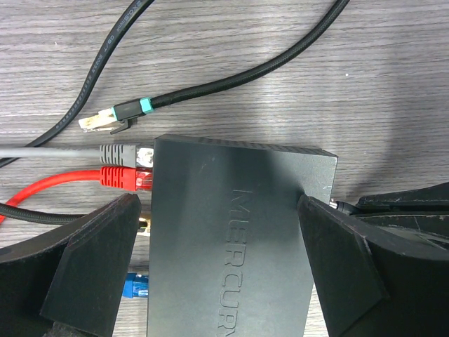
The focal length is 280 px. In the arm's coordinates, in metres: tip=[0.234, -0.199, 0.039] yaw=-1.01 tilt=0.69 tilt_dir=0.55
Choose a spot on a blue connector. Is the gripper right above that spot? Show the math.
Blue connector: at (136, 283)
Going straight down, the gripper lands at: (218, 202)
Error right in the picture ≈ -0.052 m
Error up in the picture ≈ -0.057 m
Picture right, in the arm's axes = (cos(yaw), sin(yaw)) = (cos(-1.01), sin(-1.01)) = (0.532, -0.847)
Picture up, in the arm's axes = (-sin(yaw), cos(yaw)) = (0.847, 0.532)
Move = error right × picture right + error up × picture up = -0.052 × (0.532, -0.847) + (-0.057) × (0.847, 0.532) = (-0.076, 0.014) m
Goal = tip + move = (0.234, -0.199) + (-0.076, 0.014) = (0.158, -0.185) m
Length of the move = √((-0.076)² + 0.014²) = 0.077 m
Lined up (within 0.02 m)? 0.077 ≥ 0.02, so no
